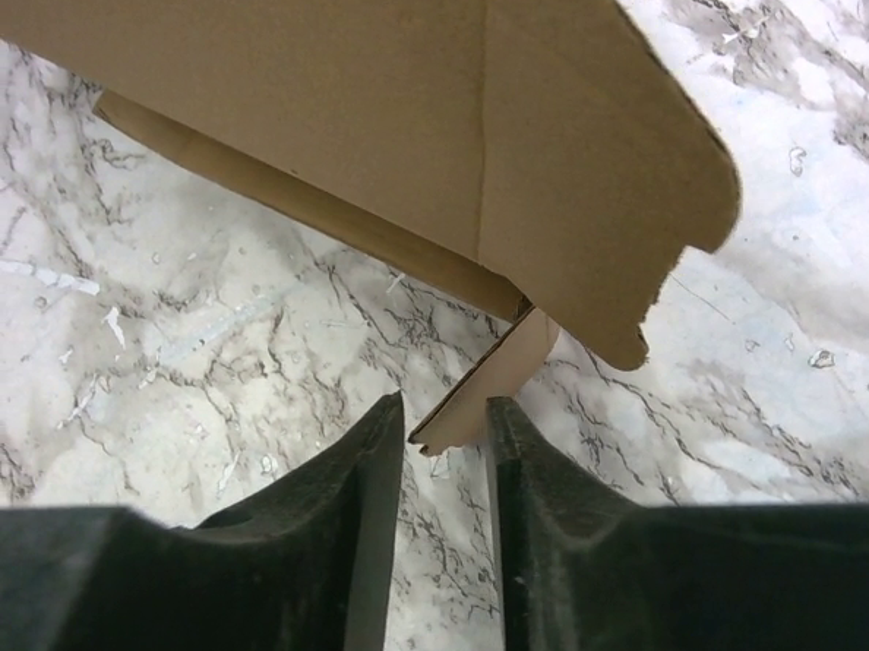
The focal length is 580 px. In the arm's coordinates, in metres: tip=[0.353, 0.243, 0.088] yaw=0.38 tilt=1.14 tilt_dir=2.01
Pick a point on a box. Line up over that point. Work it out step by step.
Box: at (492, 135)
Going straight down, the gripper lands at: (473, 429)
Offset right in the image ≈ 0.018 m
Offset up in the image ≈ 0.039 m
Image right, in the arm's axes = (cos(yaw), sin(yaw)) = (cos(0.38), sin(0.38)) = (0.929, 0.371)
Image up, in the arm's axes = (-sin(yaw), cos(yaw)) = (-0.371, 0.929)
Move = offset right × image right + offset up × image up = 0.018 × (0.929, 0.371) + 0.039 × (-0.371, 0.929) = (0.002, 0.043) m
New position = tip + move = (0.353, 0.243) + (0.002, 0.043) = (0.355, 0.286) m
Length of the move = √(0.002² + 0.043²) = 0.043 m
Lined up already (within 0.02 m)? 0.043 ≥ 0.02, so no
